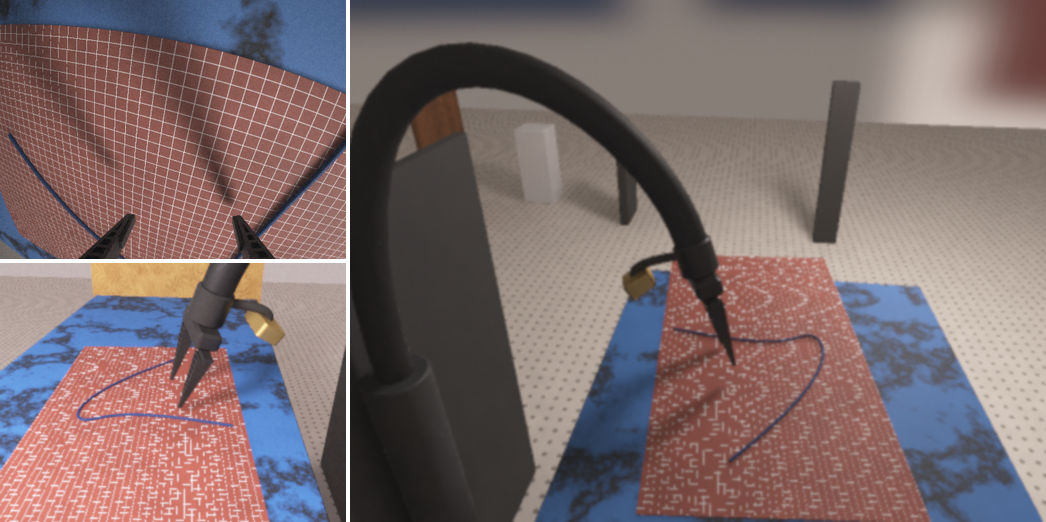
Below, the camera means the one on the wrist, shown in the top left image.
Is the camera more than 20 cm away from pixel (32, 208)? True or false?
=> True
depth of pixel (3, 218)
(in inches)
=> The camera is 12.7 in from pixel (3, 218).
